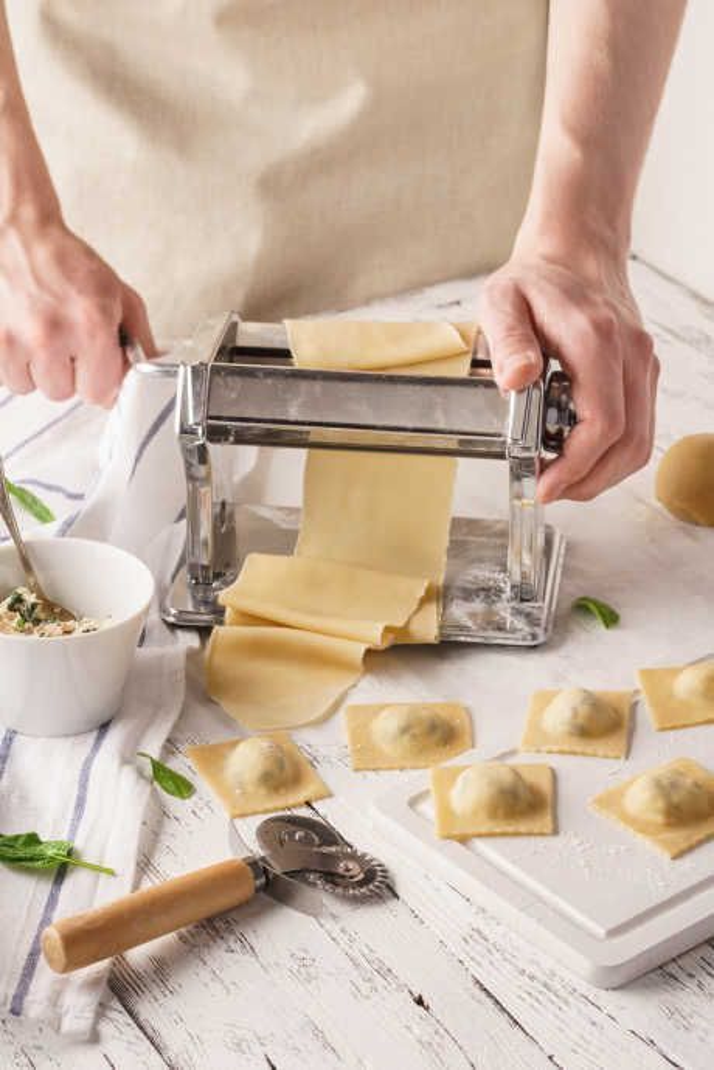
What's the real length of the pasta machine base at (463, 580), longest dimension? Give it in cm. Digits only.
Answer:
18.7
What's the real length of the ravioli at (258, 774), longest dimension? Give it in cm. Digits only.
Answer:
6.1
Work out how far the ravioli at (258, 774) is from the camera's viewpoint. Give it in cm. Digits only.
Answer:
108.5
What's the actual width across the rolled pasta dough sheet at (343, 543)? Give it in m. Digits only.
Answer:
0.072
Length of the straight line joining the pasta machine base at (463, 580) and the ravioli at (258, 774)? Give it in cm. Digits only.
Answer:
19.9
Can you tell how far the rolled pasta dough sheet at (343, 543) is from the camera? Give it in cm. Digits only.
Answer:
124.6
